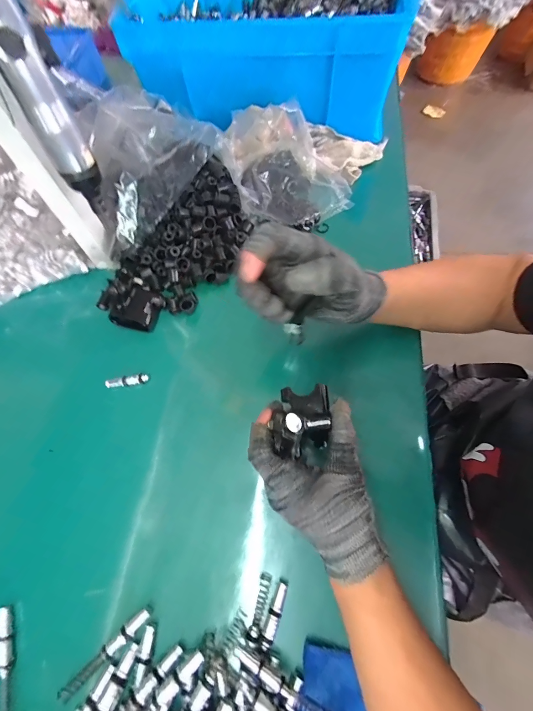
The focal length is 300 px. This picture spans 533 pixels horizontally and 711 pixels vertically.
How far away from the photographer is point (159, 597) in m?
0.641

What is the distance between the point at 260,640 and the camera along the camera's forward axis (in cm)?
25.9

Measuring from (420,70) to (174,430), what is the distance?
2373mm

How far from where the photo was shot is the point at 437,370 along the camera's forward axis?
19.64 inches

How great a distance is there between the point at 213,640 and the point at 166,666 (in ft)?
0.132

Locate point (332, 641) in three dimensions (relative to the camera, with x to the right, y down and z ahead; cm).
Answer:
(5.8, 25.2, 26.5)

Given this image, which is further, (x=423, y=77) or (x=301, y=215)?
(x=423, y=77)

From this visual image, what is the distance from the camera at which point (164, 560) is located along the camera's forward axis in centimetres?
69.7

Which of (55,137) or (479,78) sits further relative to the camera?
(479,78)

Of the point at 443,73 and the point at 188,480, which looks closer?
the point at 188,480

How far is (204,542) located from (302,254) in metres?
0.770

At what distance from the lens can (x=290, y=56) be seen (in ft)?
1.432

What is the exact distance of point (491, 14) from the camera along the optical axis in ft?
4.298

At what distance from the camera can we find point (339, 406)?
9.84 inches

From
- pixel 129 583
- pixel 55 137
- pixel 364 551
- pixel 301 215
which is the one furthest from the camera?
pixel 129 583

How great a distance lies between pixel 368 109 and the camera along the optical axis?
1.658 feet

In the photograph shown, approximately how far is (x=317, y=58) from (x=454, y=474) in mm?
622

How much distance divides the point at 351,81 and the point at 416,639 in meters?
0.674

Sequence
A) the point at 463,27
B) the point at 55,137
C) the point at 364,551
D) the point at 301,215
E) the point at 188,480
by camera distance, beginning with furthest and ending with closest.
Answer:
the point at 463,27 > the point at 188,480 > the point at 301,215 > the point at 55,137 > the point at 364,551

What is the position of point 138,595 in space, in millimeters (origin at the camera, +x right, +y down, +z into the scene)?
(-266, 499, 627)

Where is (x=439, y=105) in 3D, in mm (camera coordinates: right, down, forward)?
(966, -1400, 1687)

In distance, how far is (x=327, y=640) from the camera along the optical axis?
26.7 cm

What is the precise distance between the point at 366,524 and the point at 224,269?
35.0cm
